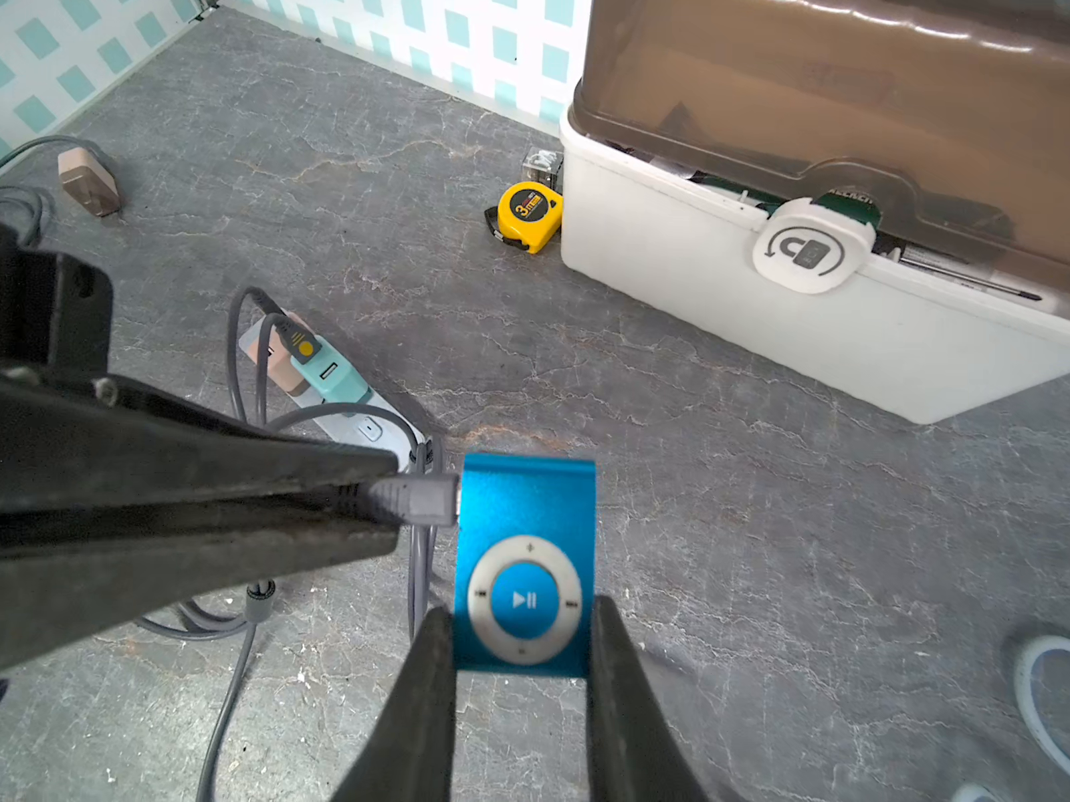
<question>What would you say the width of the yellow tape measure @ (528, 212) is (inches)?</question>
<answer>2.5 inches</answer>
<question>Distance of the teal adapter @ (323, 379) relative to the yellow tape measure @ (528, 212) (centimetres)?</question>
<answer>22.4 centimetres</answer>
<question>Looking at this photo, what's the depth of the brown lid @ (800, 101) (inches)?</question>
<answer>8.3 inches</answer>
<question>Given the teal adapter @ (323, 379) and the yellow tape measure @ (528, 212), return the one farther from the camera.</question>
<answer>the yellow tape measure</answer>
